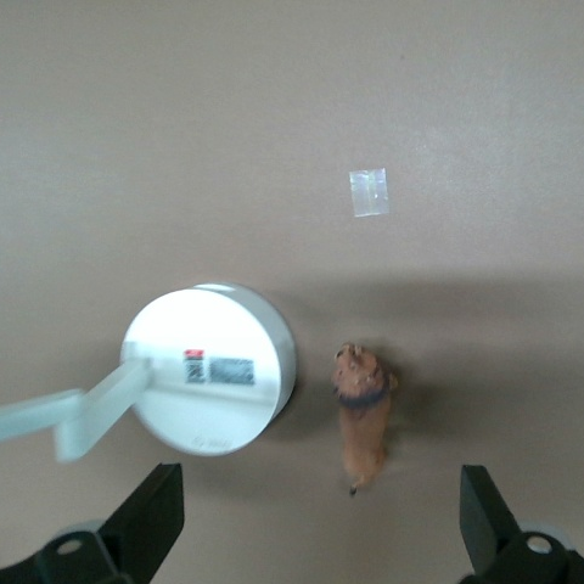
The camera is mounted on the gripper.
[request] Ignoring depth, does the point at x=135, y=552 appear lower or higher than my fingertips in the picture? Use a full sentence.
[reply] The point at x=135, y=552 is lower in the picture.
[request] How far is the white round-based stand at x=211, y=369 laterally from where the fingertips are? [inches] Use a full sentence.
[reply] To line the gripper up with the white round-based stand at x=211, y=369, it needs to move 3.5 in to the left.
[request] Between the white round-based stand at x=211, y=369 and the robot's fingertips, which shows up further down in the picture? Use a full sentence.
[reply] The robot's fingertips are further down in the picture.
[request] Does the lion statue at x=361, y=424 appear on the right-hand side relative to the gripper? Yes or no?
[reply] Yes
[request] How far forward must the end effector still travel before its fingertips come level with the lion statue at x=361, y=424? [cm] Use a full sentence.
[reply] Ignoring sideways offset, the lion statue at x=361, y=424 is ahead of the fingertips along the gripper's axis by 11.2 cm.
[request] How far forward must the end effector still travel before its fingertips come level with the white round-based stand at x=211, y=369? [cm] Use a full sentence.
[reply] Looking down the gripper's axis, the fingertips are behind the white round-based stand at x=211, y=369 by 16.5 cm.
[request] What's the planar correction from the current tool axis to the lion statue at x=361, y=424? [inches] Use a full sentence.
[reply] It's 0.6 in to the right and 0.9 in down in the gripper's frame.
